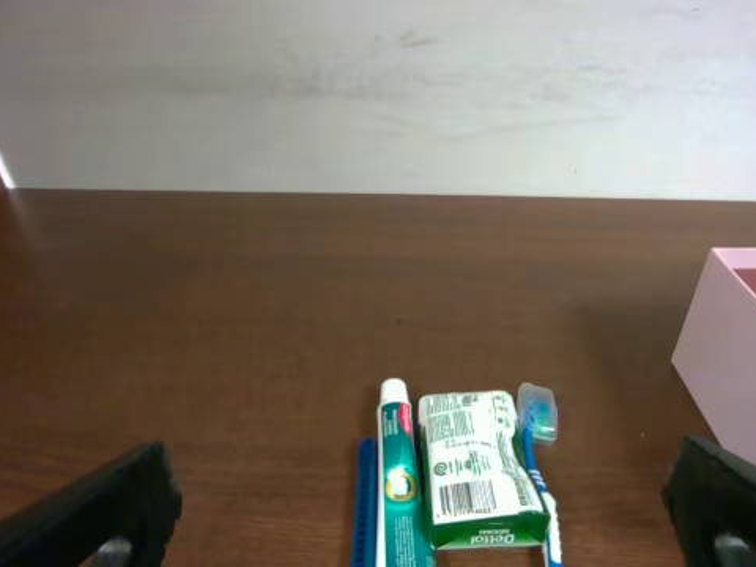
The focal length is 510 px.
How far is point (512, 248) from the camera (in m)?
0.515
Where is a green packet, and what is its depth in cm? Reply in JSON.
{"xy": [485, 512], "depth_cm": 23.4}
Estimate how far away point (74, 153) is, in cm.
61.2
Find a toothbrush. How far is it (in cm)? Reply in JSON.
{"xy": [536, 399], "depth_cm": 32.1}
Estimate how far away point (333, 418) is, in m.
0.325
